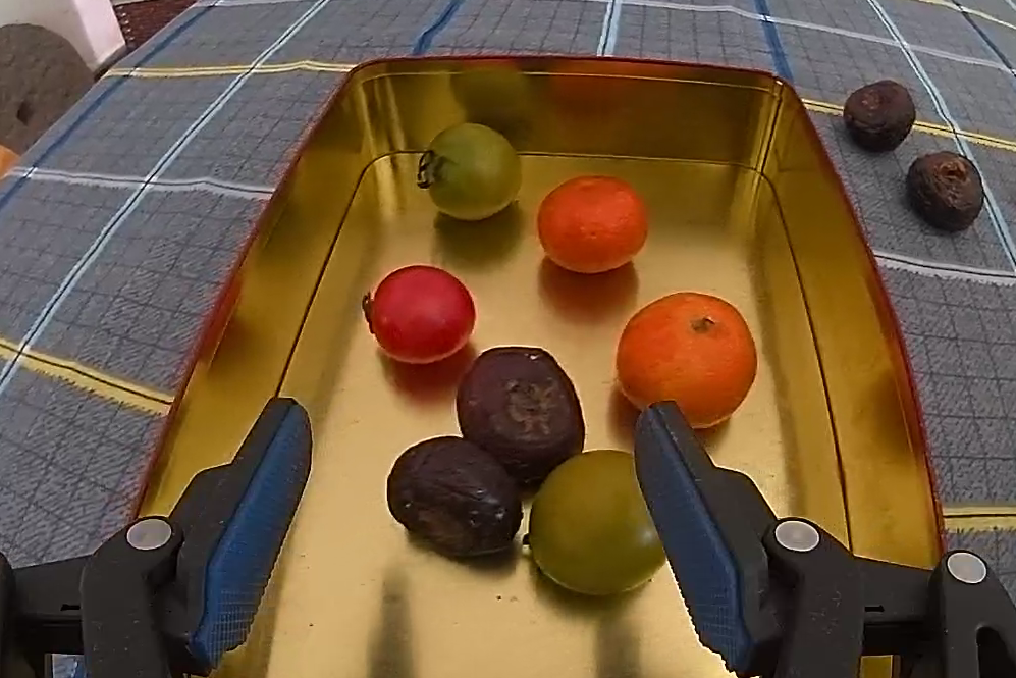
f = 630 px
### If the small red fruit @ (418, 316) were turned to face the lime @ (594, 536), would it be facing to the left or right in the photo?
right

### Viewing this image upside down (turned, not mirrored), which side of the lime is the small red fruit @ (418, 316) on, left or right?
right

